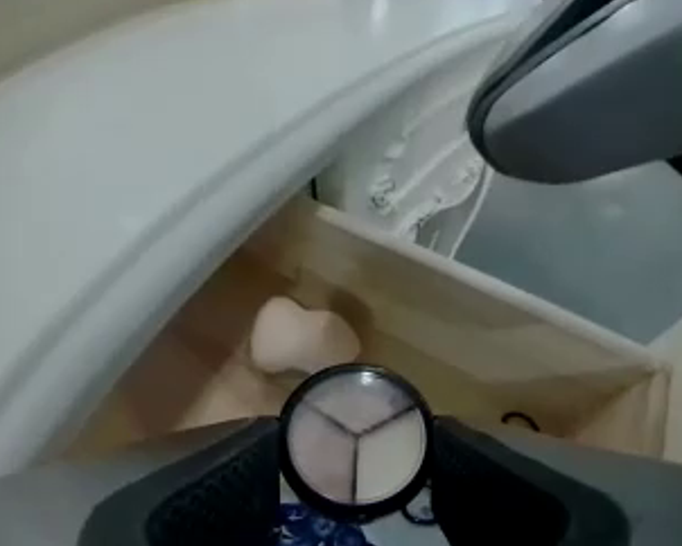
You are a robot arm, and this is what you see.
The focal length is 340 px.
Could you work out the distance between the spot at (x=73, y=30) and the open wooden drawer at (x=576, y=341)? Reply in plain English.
~52.5 centimetres
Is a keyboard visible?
no
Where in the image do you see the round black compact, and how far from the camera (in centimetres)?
(x=355, y=443), 9.6 centimetres
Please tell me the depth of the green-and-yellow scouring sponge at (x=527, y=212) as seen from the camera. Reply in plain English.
I don't see the green-and-yellow scouring sponge anywhere in the frame.
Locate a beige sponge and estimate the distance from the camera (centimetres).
(x=296, y=337), 18.9 centimetres
